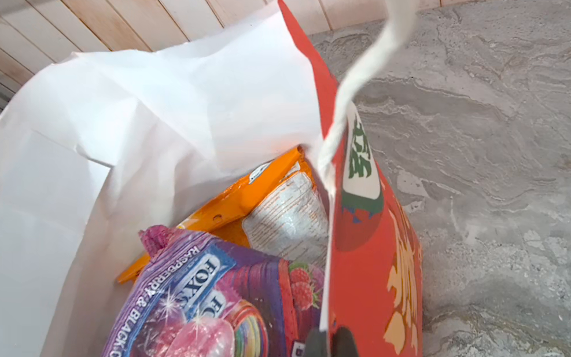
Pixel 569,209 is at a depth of 294 millimetres.
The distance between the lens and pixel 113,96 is 199 millimetres.
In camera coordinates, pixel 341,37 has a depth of 482 millimetres.
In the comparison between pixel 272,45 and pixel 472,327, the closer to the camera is pixel 272,45.
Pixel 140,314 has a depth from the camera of 199 millimetres.
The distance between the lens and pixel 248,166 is 251 millimetres.
